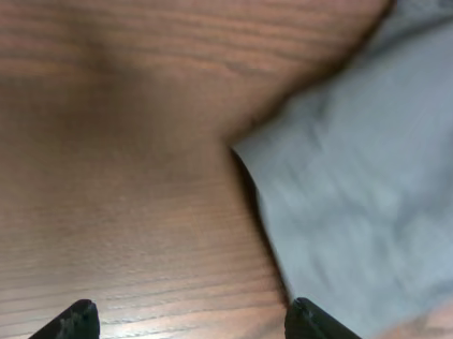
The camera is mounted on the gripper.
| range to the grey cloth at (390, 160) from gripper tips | 257 millimeters |
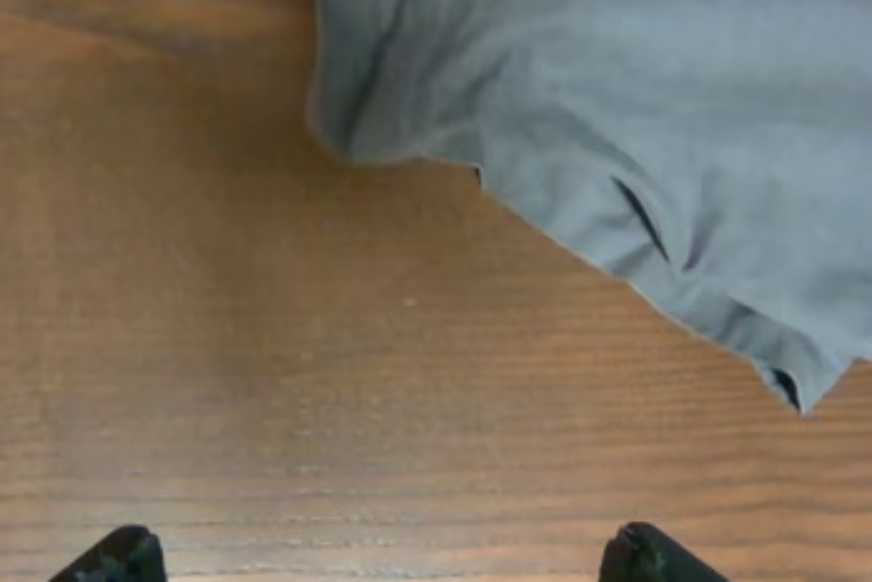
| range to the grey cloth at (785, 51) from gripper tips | 248 millimeters |
